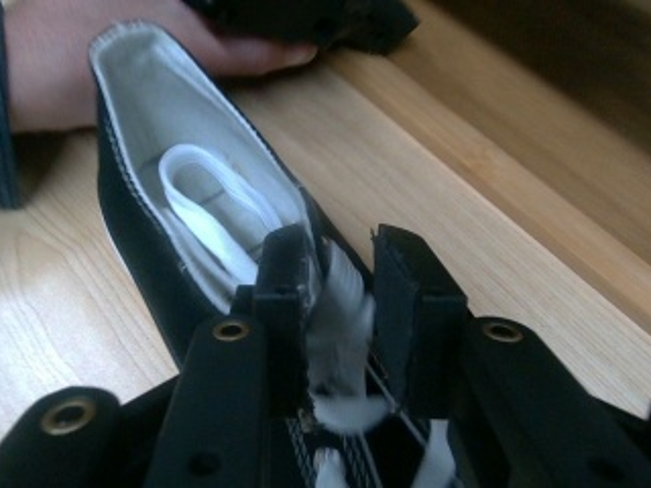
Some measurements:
Query: Need depth of the spot at column 515, row 242 from the camera. [millimeters] Return JSON.
Result: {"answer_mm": 209}
Query: What margin of depth does the spot at column 619, row 82 have over the spot at column 214, row 242 in millimeters? Return JSON.
Result: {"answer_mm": 125}
Query: Need the closer of the spot at column 45, row 84 and the spot at column 385, row 49 to the camera. Return JSON.
Result: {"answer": "spot at column 45, row 84"}
Query: I'd like the distance from the camera to the spot at column 375, row 100. [millimeters] Return JSON.
Result: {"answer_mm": 234}
